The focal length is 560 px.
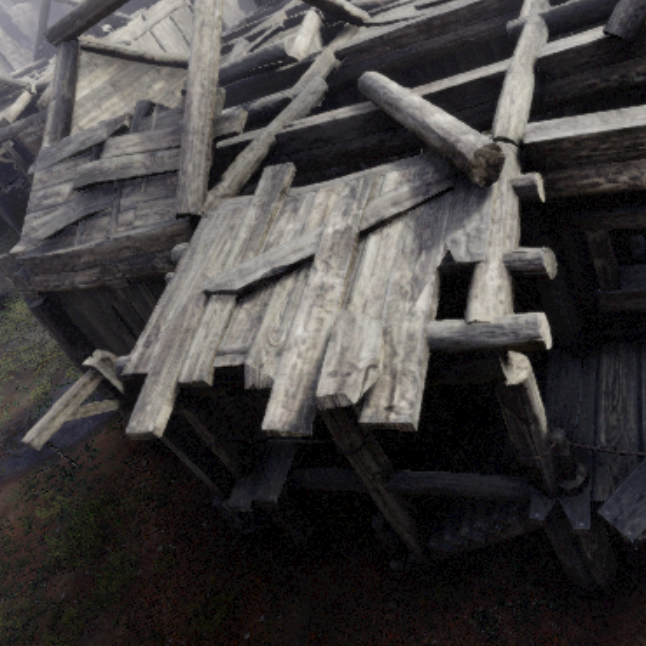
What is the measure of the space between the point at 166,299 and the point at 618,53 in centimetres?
689

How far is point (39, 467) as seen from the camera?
15946mm

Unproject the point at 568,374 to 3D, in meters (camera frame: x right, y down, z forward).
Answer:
(3.31, 0.68, 7.12)

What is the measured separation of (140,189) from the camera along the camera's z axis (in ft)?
32.0

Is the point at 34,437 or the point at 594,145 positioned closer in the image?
the point at 594,145

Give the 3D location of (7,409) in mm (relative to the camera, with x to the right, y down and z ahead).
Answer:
(-9212, 2513, 18587)

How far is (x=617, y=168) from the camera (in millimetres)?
5533

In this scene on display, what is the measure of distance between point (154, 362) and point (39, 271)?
5.44 meters

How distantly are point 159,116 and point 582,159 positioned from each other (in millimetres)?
7372

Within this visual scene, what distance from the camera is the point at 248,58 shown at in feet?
45.4

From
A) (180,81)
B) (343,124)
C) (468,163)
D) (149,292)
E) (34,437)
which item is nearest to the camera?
(468,163)

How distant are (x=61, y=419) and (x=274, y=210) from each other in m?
4.10

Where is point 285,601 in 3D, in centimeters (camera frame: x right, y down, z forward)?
(-54, 468, 990)

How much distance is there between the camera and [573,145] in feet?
18.3

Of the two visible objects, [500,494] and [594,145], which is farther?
[500,494]

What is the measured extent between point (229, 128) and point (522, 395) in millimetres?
6236

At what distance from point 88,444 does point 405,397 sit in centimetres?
1335

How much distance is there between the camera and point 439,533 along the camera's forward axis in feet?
26.5

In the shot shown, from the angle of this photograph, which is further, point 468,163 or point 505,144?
point 505,144

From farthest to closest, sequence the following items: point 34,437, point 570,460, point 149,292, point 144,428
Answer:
point 149,292
point 34,437
point 144,428
point 570,460

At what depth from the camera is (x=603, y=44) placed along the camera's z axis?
6.87m

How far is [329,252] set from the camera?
20.6 ft

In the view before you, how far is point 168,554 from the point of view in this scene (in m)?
11.9
